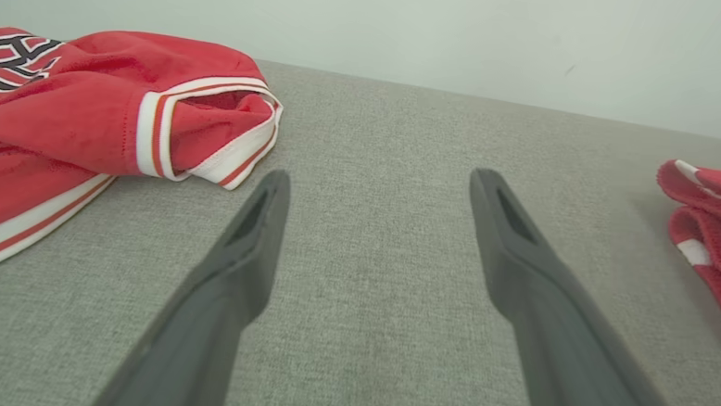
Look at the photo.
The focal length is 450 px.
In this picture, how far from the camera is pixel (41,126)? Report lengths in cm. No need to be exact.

That's 21 cm.

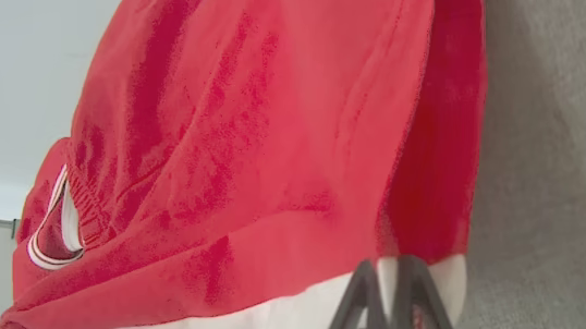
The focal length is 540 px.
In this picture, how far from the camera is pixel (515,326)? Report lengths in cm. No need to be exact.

That's 15 cm.

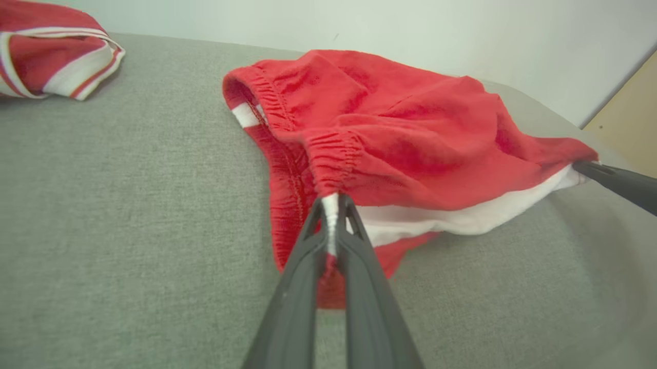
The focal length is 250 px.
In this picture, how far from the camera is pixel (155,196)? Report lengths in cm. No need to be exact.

That's 15 cm.

